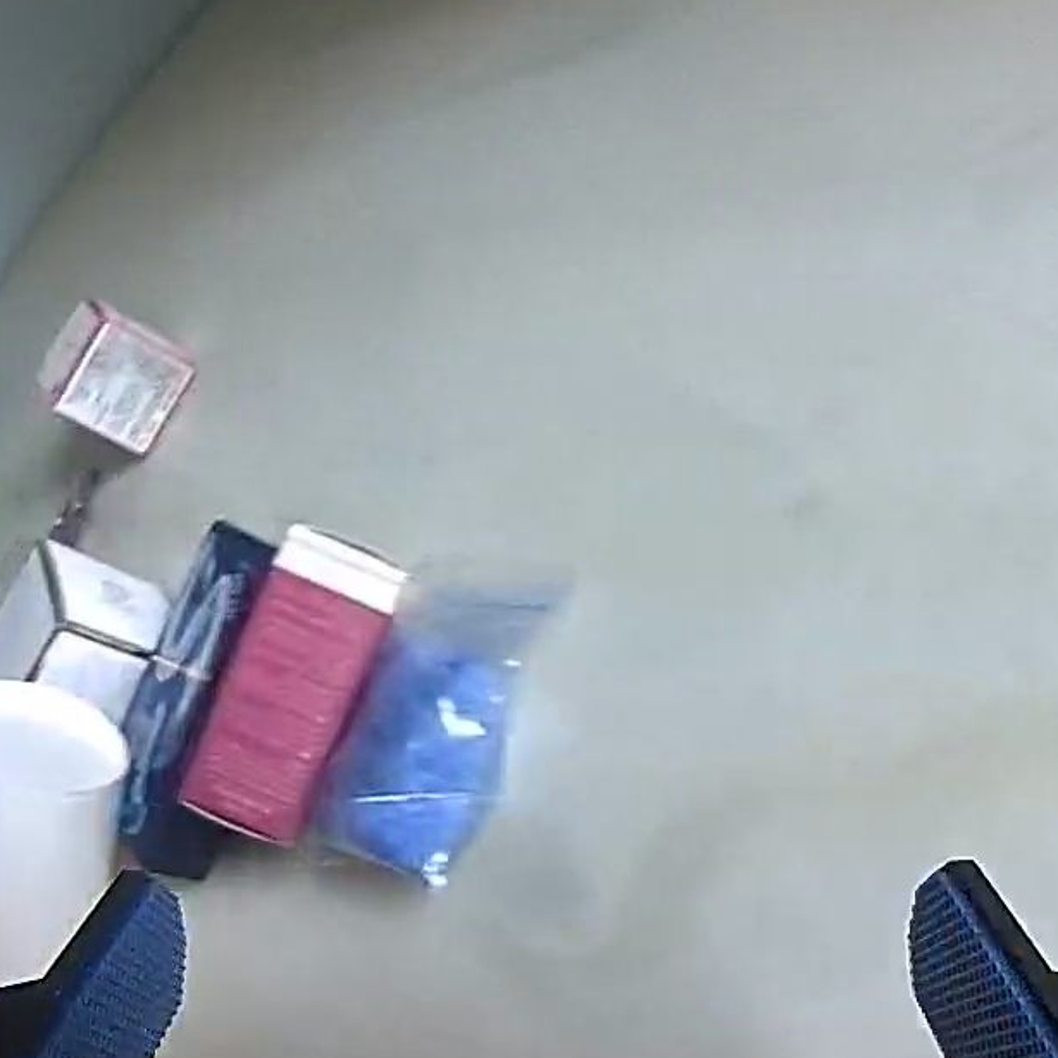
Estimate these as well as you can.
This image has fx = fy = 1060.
### How long is the box at pixel [316, 631] in reality?
7 centimeters

### Tell me the distance between the camera and the box at pixel [316, 631].
24 centimeters

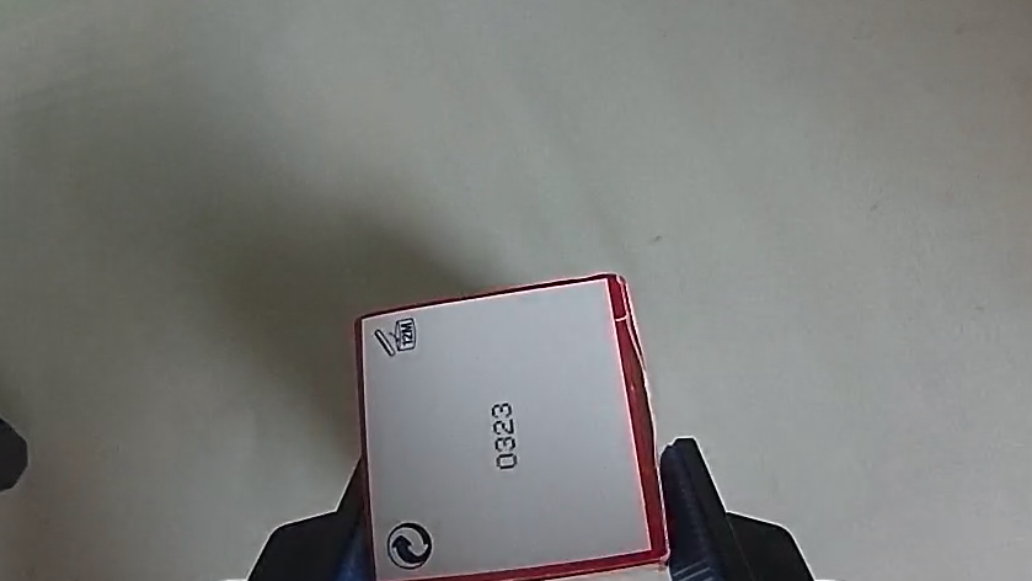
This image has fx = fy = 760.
### Tell me the distance between the camera and the box at pixel [509, 462].
10 centimeters

